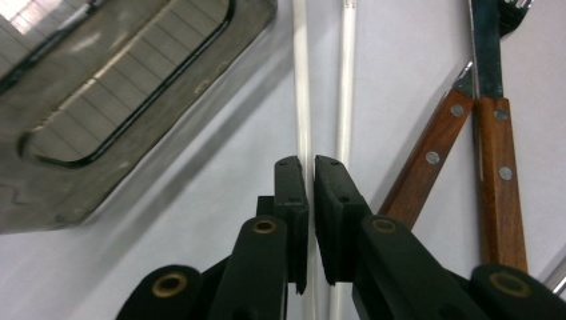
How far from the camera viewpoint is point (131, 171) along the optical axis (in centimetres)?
13.4

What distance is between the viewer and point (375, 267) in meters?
0.059

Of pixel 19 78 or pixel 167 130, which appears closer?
pixel 19 78

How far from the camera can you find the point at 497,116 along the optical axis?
0.440ft

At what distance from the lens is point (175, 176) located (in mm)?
137

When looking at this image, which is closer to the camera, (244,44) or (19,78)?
(19,78)

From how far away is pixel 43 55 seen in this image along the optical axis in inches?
2.55

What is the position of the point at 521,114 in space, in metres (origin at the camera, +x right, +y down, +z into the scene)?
(0.121, -0.024, 0.146)

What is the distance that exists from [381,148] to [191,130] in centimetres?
9.3

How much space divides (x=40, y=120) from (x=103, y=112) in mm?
68

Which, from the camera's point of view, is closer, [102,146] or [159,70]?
[102,146]

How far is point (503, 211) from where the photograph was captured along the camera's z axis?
128mm

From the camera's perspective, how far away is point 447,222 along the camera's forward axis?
136 mm

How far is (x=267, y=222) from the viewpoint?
7.0 cm

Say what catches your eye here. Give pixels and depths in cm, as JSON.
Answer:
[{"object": "white chopstick", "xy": [301, 80], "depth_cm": 14.6}, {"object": "knife", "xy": [498, 166], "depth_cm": 13.1}, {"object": "fork", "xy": [433, 154], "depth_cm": 13.2}]

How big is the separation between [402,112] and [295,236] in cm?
10.1

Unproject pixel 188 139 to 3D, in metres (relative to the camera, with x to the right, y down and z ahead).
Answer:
(-0.045, -0.010, 0.140)

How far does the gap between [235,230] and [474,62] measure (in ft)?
0.470
